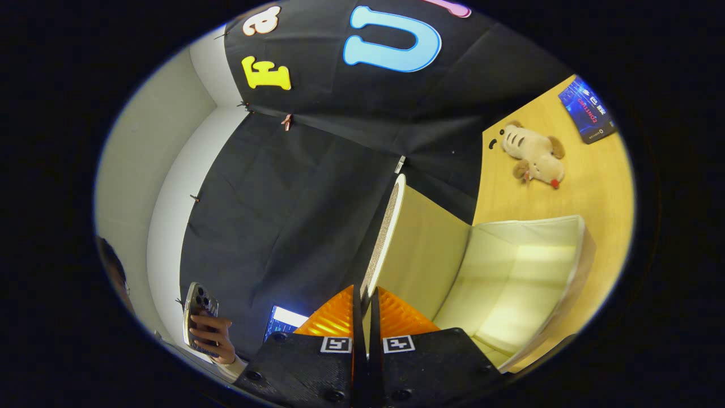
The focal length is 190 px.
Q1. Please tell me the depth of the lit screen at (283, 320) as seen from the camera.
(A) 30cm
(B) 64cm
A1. B

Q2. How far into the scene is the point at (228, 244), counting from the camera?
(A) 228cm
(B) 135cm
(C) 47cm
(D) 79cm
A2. D

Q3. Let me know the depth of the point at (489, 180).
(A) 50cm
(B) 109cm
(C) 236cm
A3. A

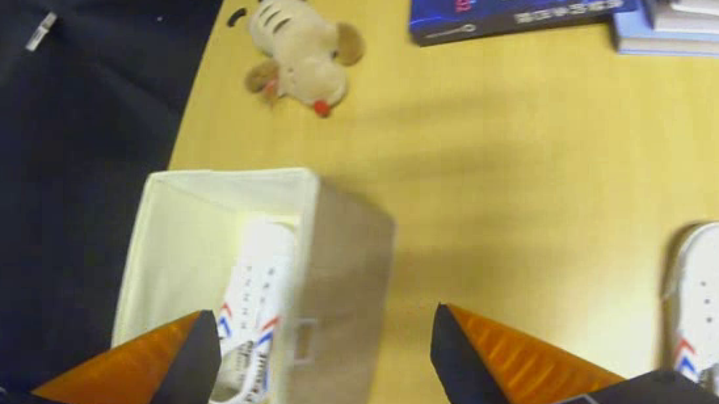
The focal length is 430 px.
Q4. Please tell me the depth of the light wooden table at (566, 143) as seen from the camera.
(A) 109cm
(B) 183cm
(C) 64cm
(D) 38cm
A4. D

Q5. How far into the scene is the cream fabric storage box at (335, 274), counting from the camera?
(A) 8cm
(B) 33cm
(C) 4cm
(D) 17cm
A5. B

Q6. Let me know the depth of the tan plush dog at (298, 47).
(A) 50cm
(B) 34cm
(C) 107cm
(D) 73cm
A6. A

